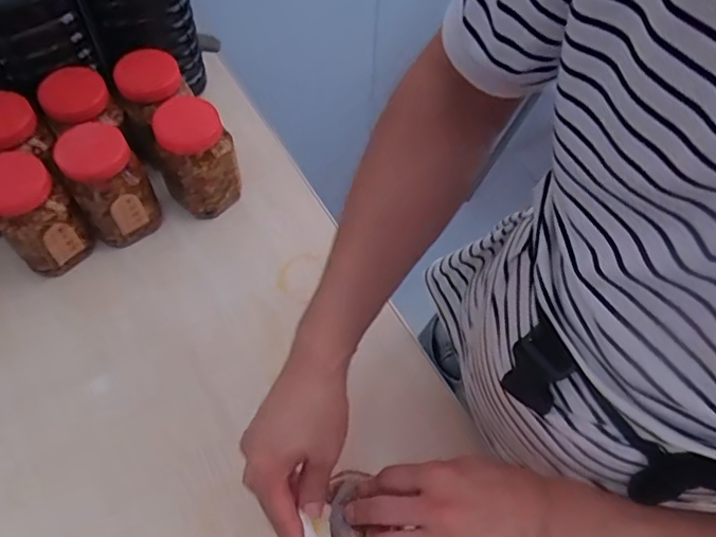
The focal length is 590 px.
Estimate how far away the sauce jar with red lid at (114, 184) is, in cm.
65.3
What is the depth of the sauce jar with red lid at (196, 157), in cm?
66.6
